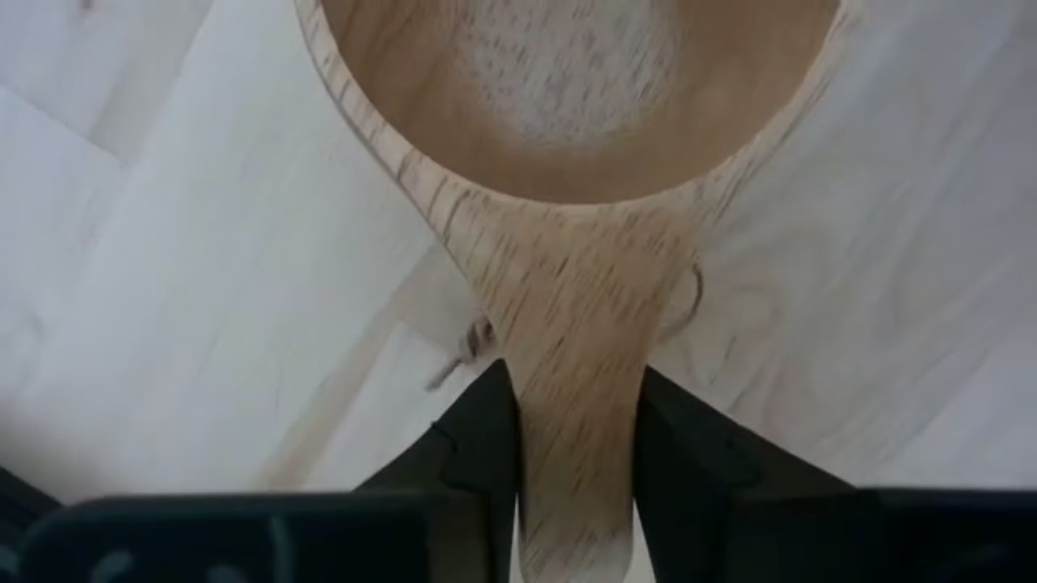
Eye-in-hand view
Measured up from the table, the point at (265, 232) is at 0 millimeters.
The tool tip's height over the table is 34 millimeters.
